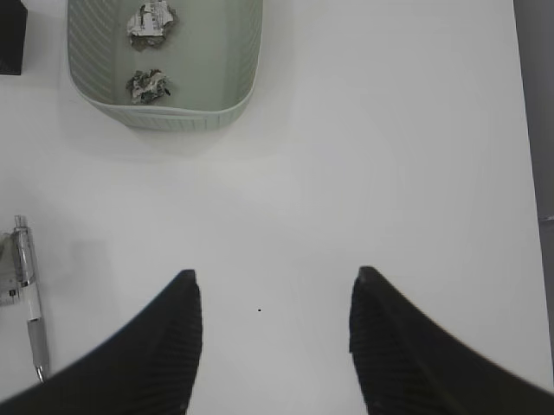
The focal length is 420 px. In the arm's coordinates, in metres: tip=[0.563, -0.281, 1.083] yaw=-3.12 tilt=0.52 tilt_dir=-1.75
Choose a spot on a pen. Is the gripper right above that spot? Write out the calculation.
Pen: pixel (23, 252)
Spot straight below the gripper: (235, 243)
Offset right in the image ≈ -0.190 m
Offset up in the image ≈ -0.005 m
Image right, in the arm's axes = (cos(yaw), sin(yaw)) = (cos(-3.12), sin(-3.12)) = (-1.000, -0.022)
Image up, in the arm's axes = (-sin(yaw), cos(yaw)) = (0.022, -1.000)
Move = offset right * image right + offset up * image up = -0.190 * (-1.000, -0.022) + (-0.005) * (0.022, -1.000) = (0.190, 0.009) m
Goal = tip + move = (0.563, -0.281) + (0.190, 0.009) = (0.753, -0.272) m
Length of the move = sqrt(0.190^2 + 0.009^2) = 0.190 m
Lined up (within 0.02 m)? 0.190 >= 0.02, so no
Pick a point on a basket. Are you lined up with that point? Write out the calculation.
Basket: pixel (209, 54)
Spot straight below the gripper: (235, 243)
Offset right in the image ≈ -0.027 m
Offset up in the image ≈ 0.197 m
Image right, in the arm's axes = (cos(yaw), sin(yaw)) = (cos(-3.12), sin(-3.12)) = (-1.000, -0.022)
Image up, in the arm's axes = (-sin(yaw), cos(yaw)) = (0.022, -1.000)
Move = offset right * image right + offset up * image up = -0.027 * (-1.000, -0.022) + 0.197 * (0.022, -1.000) = (0.031, -0.196) m
Goal = tip + move = (0.563, -0.281) + (0.031, -0.196) = (0.594, -0.477) m
Length of the move = sqrt(0.031^2 + (-0.196)^2) = 0.198 m
Lined up (within 0.02 m)? 0.198 >= 0.02, so no
